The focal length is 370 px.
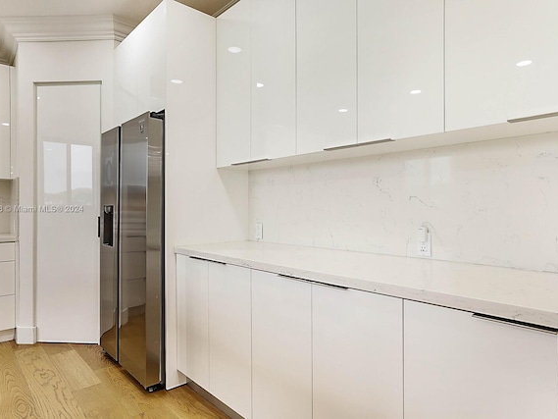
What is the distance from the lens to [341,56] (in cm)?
169

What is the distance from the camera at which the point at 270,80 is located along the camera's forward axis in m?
2.08

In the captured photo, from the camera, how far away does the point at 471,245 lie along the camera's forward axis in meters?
1.58

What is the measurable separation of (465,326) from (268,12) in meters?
1.87

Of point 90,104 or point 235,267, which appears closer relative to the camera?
point 235,267

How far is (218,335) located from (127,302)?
809 millimetres

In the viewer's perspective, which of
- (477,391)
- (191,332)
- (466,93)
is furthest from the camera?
(191,332)

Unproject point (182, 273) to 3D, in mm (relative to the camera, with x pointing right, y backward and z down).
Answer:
(-581, -2217, 385)

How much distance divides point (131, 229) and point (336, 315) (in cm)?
154

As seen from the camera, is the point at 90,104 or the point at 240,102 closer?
the point at 240,102

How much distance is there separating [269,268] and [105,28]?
2.59 m

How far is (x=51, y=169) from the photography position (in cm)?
302

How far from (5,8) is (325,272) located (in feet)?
10.4

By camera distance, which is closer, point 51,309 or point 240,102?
point 240,102

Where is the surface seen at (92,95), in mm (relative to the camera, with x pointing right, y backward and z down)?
(-1553, -3043, -947)

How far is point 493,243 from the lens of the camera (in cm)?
151

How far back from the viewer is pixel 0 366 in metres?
2.56

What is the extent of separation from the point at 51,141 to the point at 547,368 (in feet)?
11.3

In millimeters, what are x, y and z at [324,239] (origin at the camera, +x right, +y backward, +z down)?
(264, -2178, 179)

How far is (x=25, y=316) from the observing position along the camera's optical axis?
3.00 meters

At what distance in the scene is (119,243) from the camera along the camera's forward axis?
2.49 meters

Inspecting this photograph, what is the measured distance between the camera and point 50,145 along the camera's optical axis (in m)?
3.03

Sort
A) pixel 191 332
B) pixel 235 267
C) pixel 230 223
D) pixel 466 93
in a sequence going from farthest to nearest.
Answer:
pixel 230 223 → pixel 191 332 → pixel 235 267 → pixel 466 93
